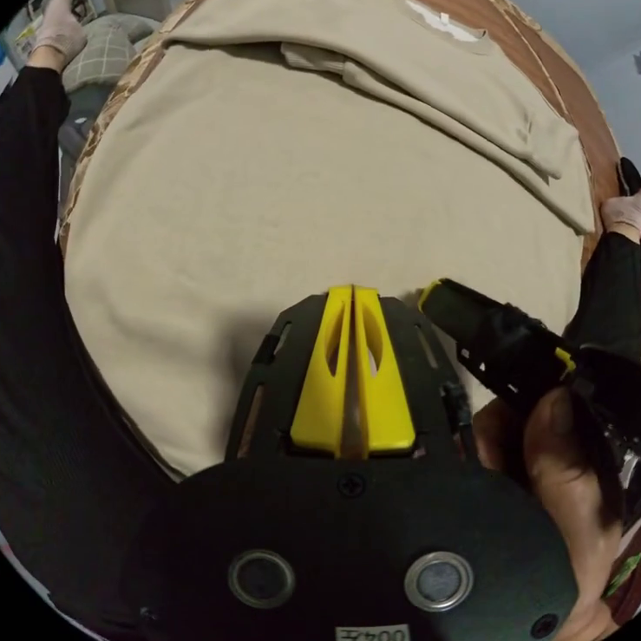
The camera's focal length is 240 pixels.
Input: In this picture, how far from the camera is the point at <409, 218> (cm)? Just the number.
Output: 17.8
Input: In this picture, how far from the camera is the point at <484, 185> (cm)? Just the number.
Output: 19.2
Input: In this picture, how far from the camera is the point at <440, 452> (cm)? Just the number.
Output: 5.7
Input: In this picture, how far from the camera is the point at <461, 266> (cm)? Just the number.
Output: 18.8
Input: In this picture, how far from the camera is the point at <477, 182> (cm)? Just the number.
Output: 19.0
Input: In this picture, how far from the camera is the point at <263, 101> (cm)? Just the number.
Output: 15.3
